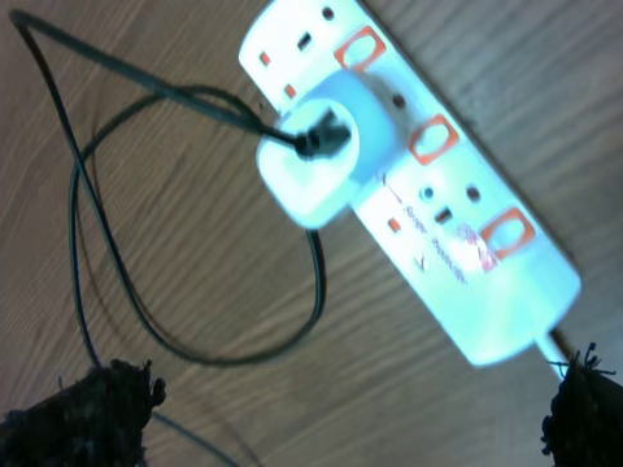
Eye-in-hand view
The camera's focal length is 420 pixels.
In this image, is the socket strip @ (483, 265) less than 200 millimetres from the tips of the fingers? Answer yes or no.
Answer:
Yes.
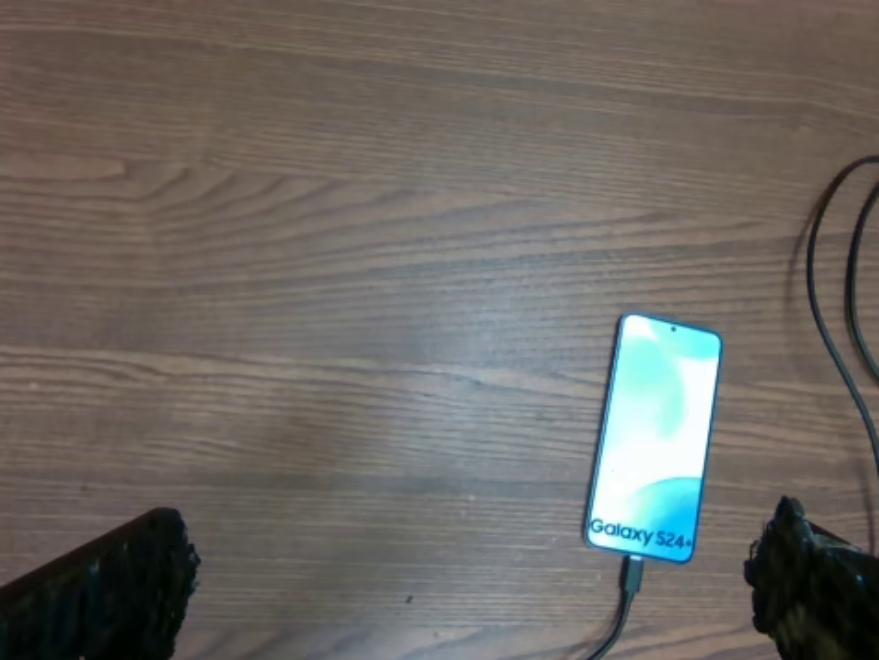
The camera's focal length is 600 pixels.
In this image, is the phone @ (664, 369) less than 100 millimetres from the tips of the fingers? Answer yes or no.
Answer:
No.
